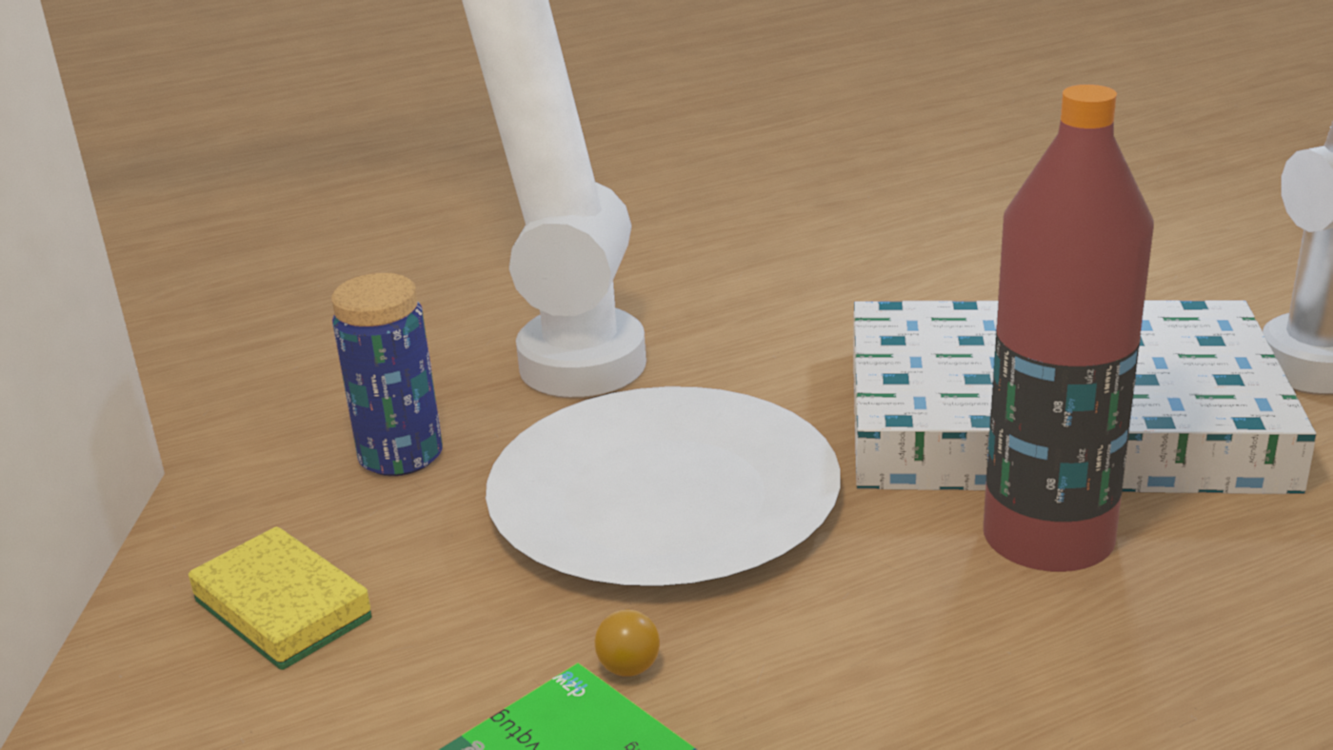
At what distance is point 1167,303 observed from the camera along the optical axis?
1.18 meters

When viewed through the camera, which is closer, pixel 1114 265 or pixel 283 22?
pixel 1114 265

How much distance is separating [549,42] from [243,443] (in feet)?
1.29

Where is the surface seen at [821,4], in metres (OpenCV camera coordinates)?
(0.224, -0.537, 2.141)

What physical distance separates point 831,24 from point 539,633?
4.345 ft

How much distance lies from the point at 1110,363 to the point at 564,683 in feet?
1.24

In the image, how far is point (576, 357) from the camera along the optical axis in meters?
1.18

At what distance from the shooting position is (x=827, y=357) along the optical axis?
1234mm

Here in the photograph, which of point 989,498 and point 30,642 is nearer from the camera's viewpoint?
point 30,642

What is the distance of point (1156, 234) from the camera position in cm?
140.8

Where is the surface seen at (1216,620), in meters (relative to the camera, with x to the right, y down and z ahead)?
(0.342, 0.152, 0.919)

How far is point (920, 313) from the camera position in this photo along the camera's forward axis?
3.889 ft

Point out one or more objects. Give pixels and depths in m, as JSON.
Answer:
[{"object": "bottle", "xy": [1066, 345], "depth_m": 0.887}, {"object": "jar", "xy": [387, 373], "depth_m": 1.061}]

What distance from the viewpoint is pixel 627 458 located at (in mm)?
1108

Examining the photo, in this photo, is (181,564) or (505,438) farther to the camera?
(505,438)

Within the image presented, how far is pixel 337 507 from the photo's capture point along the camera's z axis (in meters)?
1.08

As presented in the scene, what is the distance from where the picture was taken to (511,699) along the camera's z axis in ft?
2.92

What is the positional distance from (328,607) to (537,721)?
0.667 ft
